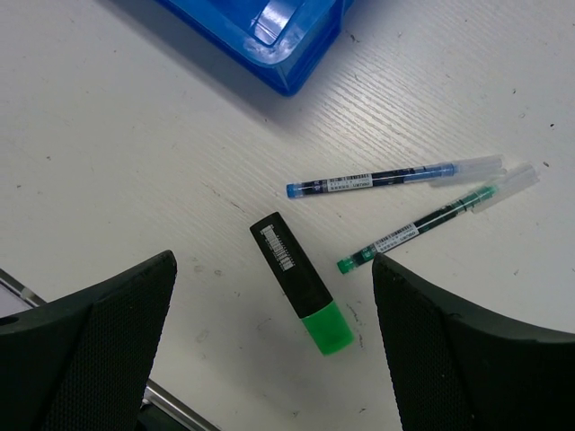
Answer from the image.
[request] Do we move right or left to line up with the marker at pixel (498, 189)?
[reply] Right.
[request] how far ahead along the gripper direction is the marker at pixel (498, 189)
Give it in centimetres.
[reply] 8.1 centimetres.
